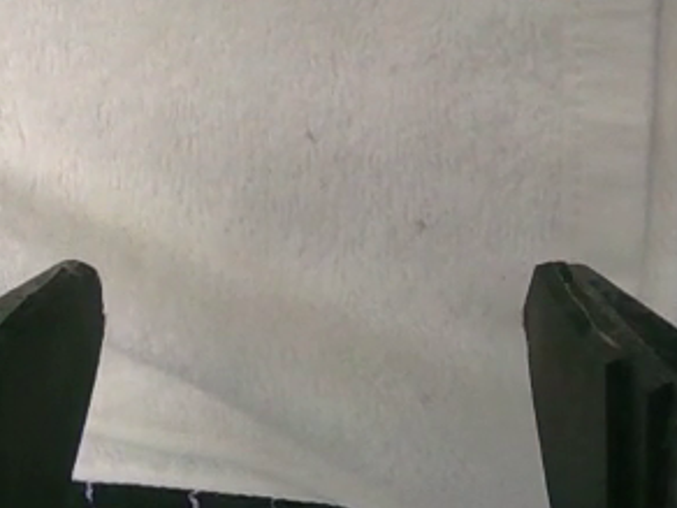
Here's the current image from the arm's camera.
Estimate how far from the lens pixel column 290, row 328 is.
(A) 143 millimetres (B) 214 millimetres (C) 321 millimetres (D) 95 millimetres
(B)
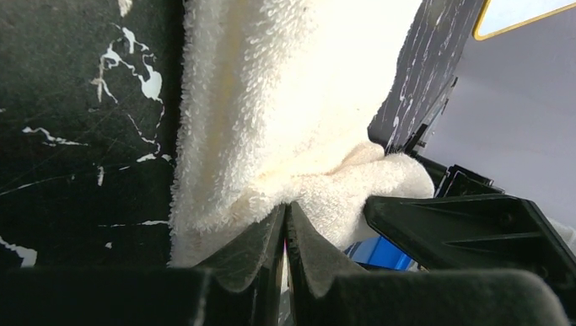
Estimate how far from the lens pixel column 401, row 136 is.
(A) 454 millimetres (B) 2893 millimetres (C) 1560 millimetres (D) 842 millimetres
(A)
